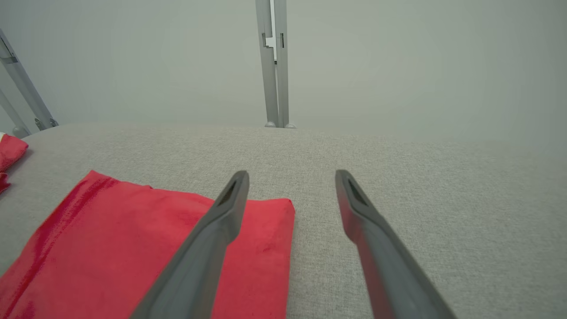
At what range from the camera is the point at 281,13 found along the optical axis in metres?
0.562

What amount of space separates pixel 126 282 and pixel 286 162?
21.1 cm

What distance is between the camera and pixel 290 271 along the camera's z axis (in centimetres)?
17.9

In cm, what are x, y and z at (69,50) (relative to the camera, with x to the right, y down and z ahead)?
(-75.9, -38.4, 73.5)

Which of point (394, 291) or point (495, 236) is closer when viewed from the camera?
point (394, 291)

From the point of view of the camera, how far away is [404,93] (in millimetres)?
610

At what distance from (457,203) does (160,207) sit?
30.2cm

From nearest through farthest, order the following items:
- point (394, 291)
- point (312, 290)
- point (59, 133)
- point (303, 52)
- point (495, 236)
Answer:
point (394, 291) → point (312, 290) → point (495, 236) → point (59, 133) → point (303, 52)

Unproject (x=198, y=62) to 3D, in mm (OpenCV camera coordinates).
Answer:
(-267, -302, 681)

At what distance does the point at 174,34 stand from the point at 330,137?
0.595m

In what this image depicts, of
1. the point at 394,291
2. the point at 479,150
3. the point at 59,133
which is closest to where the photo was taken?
the point at 394,291

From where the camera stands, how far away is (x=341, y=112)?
0.676 m

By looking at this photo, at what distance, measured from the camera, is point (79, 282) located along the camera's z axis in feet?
0.481

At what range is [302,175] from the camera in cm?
27.9

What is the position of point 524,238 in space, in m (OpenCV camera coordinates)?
(0.230, 0.076, 0.196)

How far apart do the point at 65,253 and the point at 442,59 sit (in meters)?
0.768

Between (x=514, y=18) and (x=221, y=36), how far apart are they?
2.398 ft

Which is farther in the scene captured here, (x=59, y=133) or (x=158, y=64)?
(x=158, y=64)

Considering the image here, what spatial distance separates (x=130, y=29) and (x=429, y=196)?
884 millimetres

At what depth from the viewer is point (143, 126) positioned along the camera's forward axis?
46.0 cm

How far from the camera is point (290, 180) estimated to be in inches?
10.70

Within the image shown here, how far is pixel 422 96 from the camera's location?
1.983 feet

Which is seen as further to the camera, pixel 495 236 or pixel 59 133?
pixel 59 133
